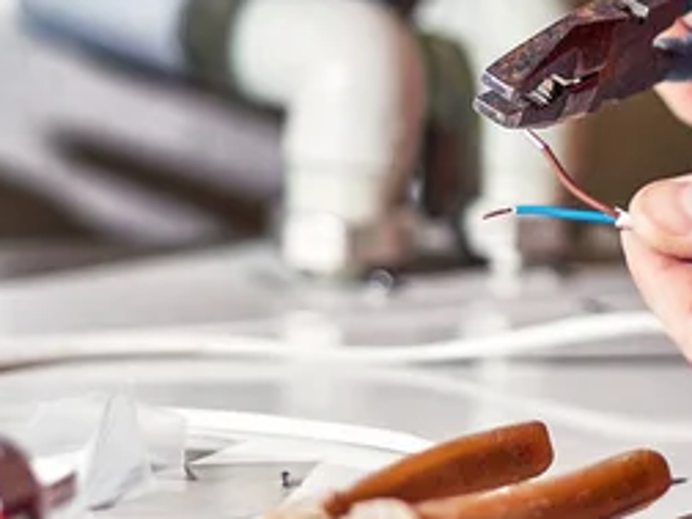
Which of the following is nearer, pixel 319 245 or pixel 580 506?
pixel 580 506

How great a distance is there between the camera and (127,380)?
72 centimetres

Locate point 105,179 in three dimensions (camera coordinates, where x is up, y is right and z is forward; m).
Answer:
(0.04, -0.13, 1.10)

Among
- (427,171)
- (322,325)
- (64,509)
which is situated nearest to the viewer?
(64,509)

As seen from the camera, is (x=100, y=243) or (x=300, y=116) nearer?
(x=300, y=116)

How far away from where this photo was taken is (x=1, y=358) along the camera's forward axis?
74 cm

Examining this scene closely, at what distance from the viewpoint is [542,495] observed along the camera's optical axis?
1.72ft

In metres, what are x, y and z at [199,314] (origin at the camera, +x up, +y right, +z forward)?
(-0.02, -0.06, 0.86)

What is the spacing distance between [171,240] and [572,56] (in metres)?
0.53

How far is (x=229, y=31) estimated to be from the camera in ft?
3.15

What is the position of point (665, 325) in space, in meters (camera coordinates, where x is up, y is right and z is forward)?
(-0.02, 0.09, 0.57)

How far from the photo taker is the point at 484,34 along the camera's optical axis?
3.08ft

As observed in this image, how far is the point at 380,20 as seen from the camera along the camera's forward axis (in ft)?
2.93

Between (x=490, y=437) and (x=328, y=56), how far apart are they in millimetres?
365

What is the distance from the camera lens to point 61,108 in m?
1.08

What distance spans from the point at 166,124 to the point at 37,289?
0.72ft

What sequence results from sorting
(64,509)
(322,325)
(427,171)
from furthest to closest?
(427,171)
(322,325)
(64,509)

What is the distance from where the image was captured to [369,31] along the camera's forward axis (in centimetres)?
89

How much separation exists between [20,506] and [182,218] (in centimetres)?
65

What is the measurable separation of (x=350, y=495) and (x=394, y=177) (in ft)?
1.29

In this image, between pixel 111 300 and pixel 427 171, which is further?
pixel 427 171

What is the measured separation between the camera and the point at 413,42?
35.7 inches

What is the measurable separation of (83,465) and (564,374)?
29cm
